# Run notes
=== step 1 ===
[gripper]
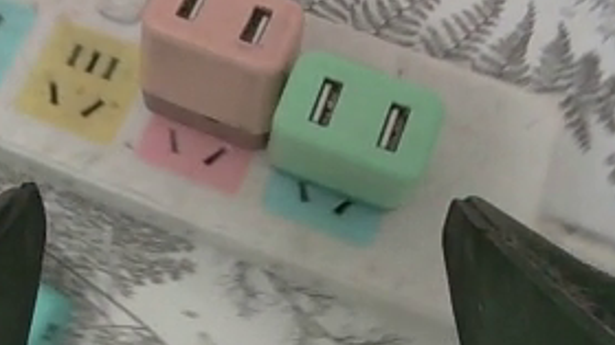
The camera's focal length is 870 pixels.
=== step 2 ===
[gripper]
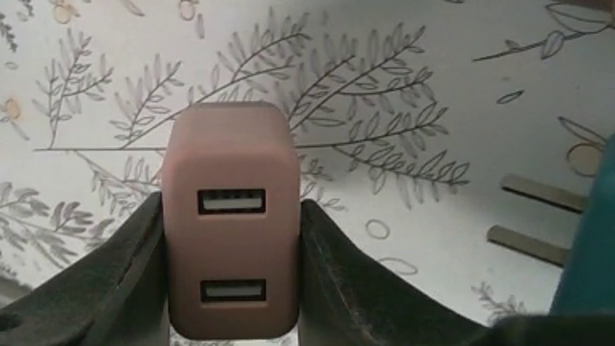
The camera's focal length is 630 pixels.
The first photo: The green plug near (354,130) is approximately 4 cm in width.
